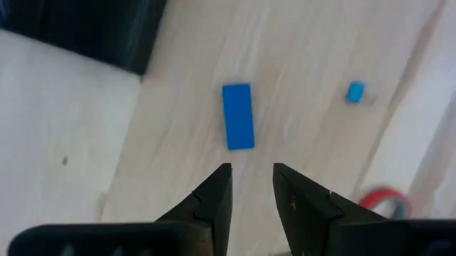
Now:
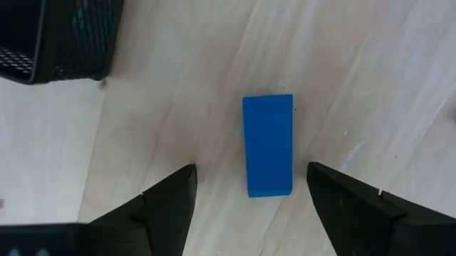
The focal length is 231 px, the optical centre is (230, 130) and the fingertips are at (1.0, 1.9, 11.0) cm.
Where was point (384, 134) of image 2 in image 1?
[304, 109]
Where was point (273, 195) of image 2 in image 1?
[243, 148]
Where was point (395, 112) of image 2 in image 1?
[309, 96]
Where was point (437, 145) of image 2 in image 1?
[334, 116]
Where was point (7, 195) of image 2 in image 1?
[70, 156]
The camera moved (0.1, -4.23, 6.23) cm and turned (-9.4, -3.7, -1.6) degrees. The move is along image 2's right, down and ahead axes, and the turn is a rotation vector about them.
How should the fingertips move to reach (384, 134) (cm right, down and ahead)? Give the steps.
Same point in image 1: (304, 109)
Lens distortion: small
Corrected for the turn = (304, 109) rotated by (9.4, 3.7, 1.6) degrees = (324, 71)
Parallax in y = 71 - 134 = -63 px
Pixels from centre = 71 - 130 = -59 px
Depth = (focal length × move down - pixels from centre × move ahead) / parallax = (231 × (-4.23) - (-59) × 6.23) / (-63) = (-977.13 - (-367.57)) / (-63) = -609.56 / (-63) = 9.7 cm
Right of the camera = (x - centre x) × depth / focal length = (384 - 230) × 9.7 / 231 = 6.5 cm
Down from the camera = (y - centre y) × depth / focal length = (134 - 130) × 9.7 / 231 = 0.2 cm
From the fingertips = (right, down, depth) - fingertips = (6.5, 0.2, 9.7) - (1.0, 1.9, 11.0) = (5.5, -1.7, -1.3) cm
Would closing now pinch that exact spot? no
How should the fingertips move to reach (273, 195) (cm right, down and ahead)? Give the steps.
Same point in image 1: (243, 148)
Lens distortion: small
Corrected for the turn = (243, 148) rotated by (9.4, 3.7, 1.6) degrees = (258, 111)
Parallax in y = 111 - 195 = -84 px
Pixels from centre = 111 - 130 = -19 px
Depth = (focal length × move down - pixels from centre × move ahead) / parallax = (231 × (-4.23) - (-19) × 6.23) / (-84) = (-977.13 - (-118.37)) / (-84) = -858.76 / (-84) = 10.2 cm
Right of the camera = (x - centre x) × depth / focal length = (273 - 230) × 10.2 / 231 = 1.9 cm
Down from the camera = (y - centre y) × depth / focal length = (195 - 130) × 10.2 / 231 = 2.9 cm
From the fingertips = (right, down, depth) - fingertips = (1.9, 2.9, 10.2) - (1.0, 1.9, 11.0) = (0.9, 1.0, -0.8) cm
Would closing now pinch that exact spot? yes
